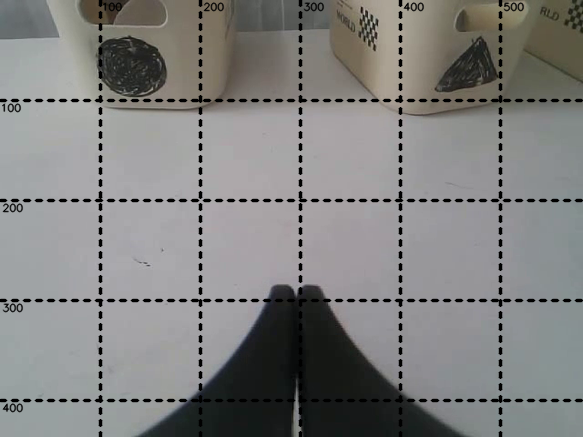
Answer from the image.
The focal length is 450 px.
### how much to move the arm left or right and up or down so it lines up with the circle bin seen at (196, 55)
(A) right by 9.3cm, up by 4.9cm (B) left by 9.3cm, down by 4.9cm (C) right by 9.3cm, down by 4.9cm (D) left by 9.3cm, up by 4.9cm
D

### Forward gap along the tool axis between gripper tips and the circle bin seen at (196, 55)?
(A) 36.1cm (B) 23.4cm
A

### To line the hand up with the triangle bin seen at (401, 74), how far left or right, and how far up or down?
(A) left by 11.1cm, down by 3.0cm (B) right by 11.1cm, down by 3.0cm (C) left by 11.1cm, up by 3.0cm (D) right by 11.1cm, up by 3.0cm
D

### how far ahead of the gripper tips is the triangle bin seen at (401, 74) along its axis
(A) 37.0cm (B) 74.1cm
A

